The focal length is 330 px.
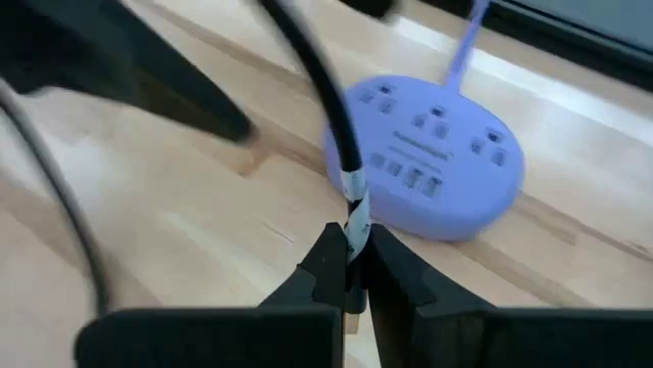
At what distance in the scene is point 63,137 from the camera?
0.665 ft

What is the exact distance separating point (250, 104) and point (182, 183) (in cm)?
7.1

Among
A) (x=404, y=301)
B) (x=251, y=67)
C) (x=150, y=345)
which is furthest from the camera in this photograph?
(x=251, y=67)

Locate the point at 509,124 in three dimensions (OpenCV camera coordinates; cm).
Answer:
(13.0, -4.1, 23.0)

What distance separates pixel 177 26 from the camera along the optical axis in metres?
0.26

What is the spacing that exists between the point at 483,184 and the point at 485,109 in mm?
54

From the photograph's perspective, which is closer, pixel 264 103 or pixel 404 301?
pixel 404 301

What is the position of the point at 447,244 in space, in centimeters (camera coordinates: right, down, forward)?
(6.8, 3.4, 18.2)

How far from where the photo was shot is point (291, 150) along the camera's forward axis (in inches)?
8.23

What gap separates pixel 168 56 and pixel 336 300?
0.08 m

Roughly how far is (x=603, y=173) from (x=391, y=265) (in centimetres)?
21.7

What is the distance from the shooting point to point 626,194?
204 millimetres

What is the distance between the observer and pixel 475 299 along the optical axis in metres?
0.06

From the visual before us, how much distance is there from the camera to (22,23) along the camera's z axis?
0.305 ft

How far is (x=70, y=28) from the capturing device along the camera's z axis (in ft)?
0.28

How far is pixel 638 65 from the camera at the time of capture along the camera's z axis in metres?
0.25

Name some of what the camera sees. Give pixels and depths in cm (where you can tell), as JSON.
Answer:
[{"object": "black USB cable", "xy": [337, 112]}, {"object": "round purple power hub", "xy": [429, 153], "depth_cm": 17.9}, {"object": "white band", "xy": [354, 186]}]

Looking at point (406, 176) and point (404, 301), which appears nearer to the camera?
point (404, 301)
